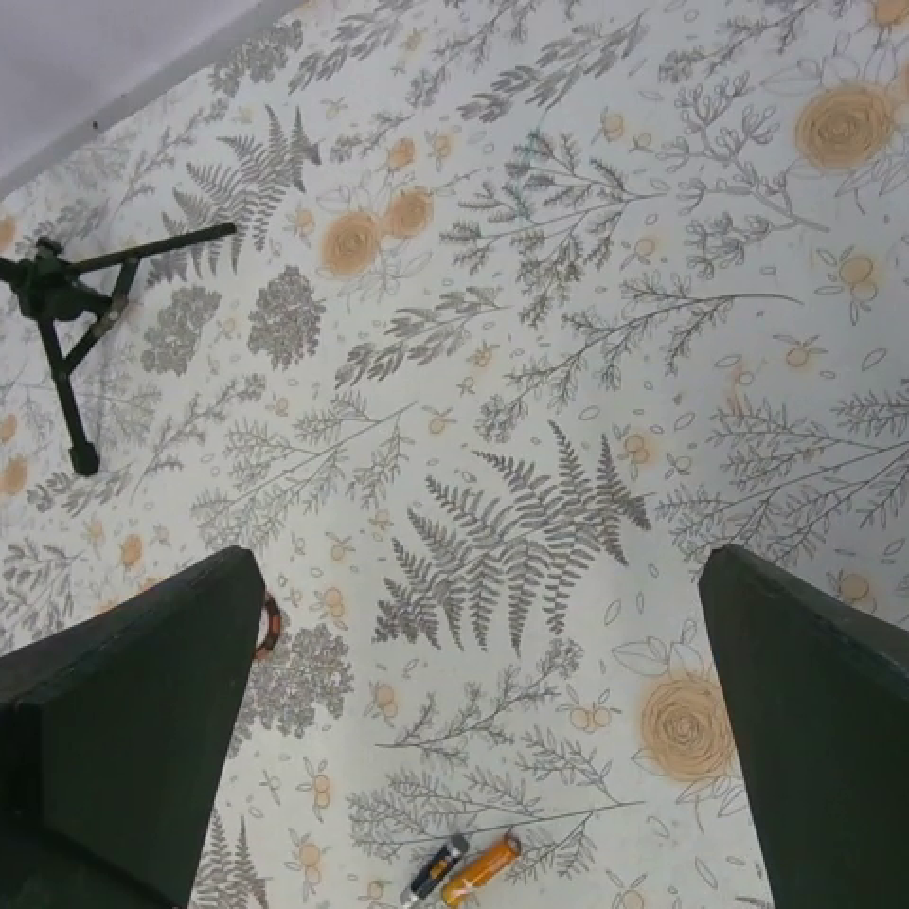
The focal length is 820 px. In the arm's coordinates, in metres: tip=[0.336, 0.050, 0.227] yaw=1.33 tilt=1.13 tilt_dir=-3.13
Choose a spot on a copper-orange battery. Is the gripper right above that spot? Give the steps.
Copper-orange battery: pixel (497, 862)
Spot straight below the gripper: (738, 597)
Gap right in the image ~ -0.111 m
Gap up in the image ~ -0.116 m
Image right, in the arm's axes = (cos(yaw), sin(yaw)) = (cos(1.33), sin(1.33)) = (0.238, 0.971)
Image up, in the arm's axes = (-sin(yaw), cos(yaw)) = (-0.971, 0.238)
Move = gap right * image right + gap up * image up = -0.111 * (0.238, 0.971) + (-0.116) * (-0.971, 0.238) = (0.086, -0.135) m
Target = tip + move = (0.336, 0.050) + (0.086, -0.135) = (0.422, -0.085) m
Distance to move = sqrt(0.086**2 + (-0.135)**2) = 0.160 m
Lined up (within 0.02 m)? 0.160 >= 0.02, so no
